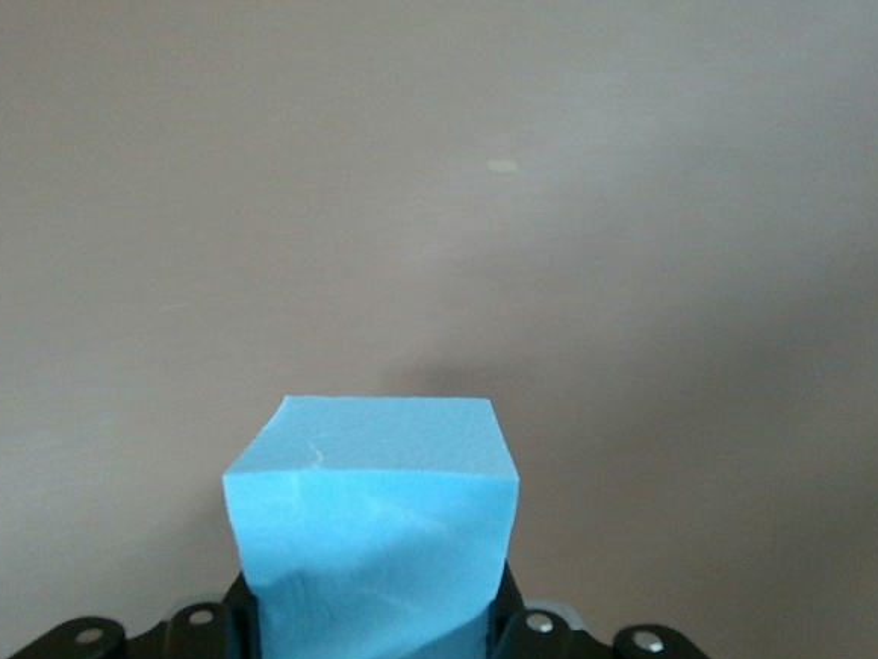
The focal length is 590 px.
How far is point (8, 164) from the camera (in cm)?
22.4
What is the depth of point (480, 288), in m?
0.245
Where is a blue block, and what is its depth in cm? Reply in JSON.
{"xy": [371, 506], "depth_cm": 11.6}
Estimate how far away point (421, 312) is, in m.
0.241
